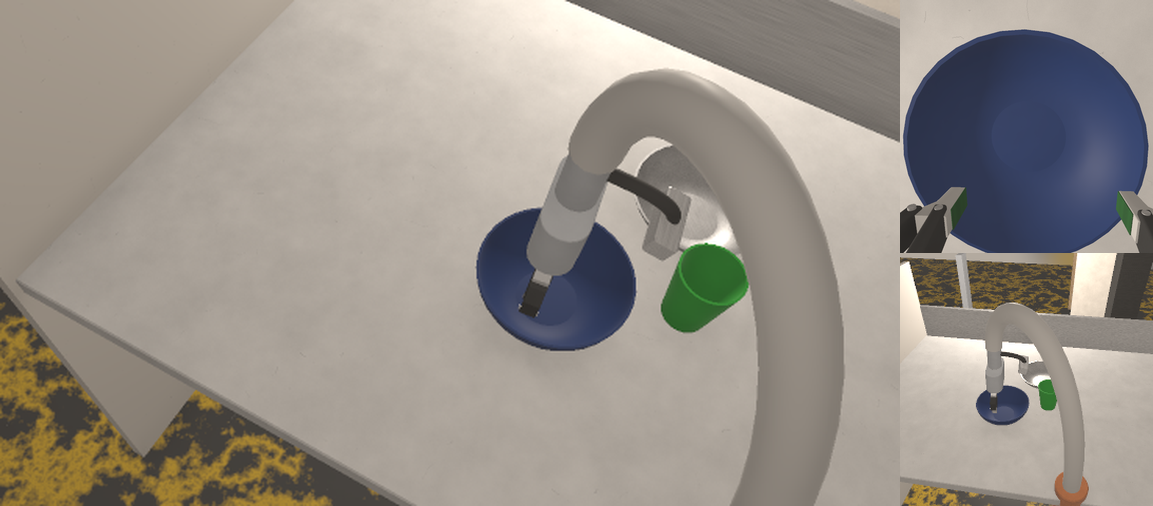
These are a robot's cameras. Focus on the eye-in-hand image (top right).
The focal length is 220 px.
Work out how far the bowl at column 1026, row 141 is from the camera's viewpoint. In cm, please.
roughly 22.2 centimetres

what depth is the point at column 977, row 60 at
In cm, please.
roughly 17.2 centimetres

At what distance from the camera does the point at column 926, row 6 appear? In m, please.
roughly 0.201 metres

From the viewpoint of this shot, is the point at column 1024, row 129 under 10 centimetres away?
no

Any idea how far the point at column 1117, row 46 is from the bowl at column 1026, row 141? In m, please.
roughly 0.121 metres

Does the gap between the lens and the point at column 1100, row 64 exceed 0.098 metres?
yes

